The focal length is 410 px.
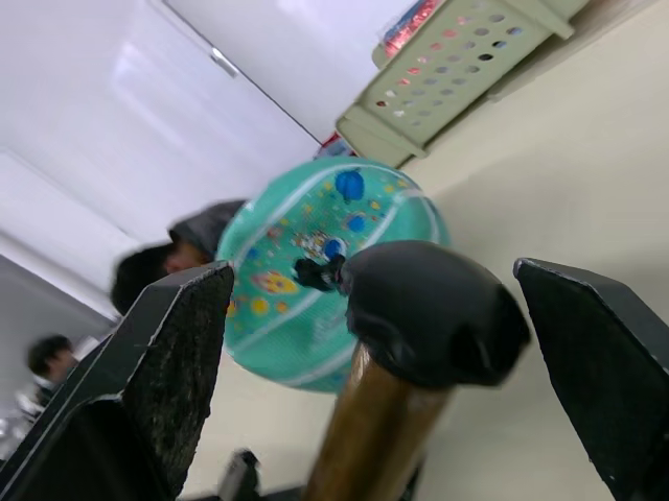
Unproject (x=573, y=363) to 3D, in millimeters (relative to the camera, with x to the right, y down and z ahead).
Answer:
(46, 23, 78)

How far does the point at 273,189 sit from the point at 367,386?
0.21 metres

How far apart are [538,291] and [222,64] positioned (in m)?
1.07

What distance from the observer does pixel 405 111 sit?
0.50 metres

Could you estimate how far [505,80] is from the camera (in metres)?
0.46

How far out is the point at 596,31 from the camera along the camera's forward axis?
0.38 m

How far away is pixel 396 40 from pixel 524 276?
61.8 centimetres

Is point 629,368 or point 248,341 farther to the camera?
point 248,341

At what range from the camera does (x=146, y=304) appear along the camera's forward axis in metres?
0.07

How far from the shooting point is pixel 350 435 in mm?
92

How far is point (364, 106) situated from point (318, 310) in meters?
0.32

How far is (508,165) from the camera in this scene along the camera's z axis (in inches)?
13.99

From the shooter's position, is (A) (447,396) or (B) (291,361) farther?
(B) (291,361)

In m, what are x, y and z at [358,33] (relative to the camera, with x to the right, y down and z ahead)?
(0.047, -0.414, 0.791)

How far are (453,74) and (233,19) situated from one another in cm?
64.5

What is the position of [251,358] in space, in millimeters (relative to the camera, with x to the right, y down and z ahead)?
(-58, 78, 288)

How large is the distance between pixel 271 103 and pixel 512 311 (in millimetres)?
1052

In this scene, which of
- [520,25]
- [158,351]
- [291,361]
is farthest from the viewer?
[520,25]

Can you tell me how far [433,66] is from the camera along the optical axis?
45.7cm

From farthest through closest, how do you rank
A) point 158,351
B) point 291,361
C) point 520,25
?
point 520,25 → point 291,361 → point 158,351

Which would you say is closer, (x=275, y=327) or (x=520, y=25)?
(x=275, y=327)

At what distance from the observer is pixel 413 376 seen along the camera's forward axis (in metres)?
0.07

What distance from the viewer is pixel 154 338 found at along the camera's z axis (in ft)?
0.20
